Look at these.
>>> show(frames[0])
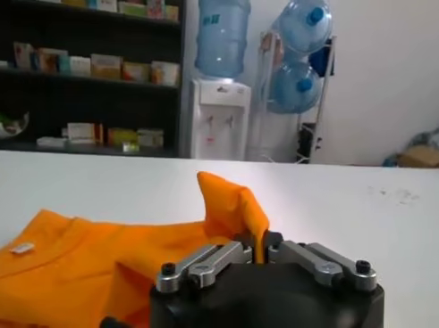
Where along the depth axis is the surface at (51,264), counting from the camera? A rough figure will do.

1 ft

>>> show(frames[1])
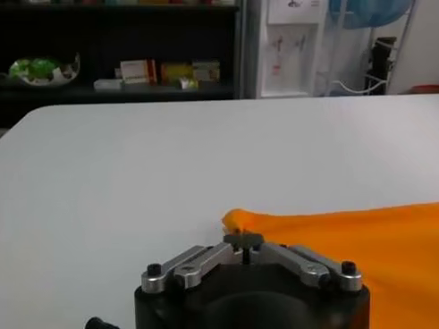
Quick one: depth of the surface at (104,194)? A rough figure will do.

1 ft

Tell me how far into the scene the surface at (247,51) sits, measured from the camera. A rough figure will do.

5 ft

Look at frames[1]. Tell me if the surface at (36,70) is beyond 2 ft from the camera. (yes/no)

Yes

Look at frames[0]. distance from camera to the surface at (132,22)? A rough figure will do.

5 ft

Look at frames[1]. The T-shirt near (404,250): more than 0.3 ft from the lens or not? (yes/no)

Yes

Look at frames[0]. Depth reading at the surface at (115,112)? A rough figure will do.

6 ft

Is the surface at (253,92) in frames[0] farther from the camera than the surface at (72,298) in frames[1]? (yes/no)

Yes

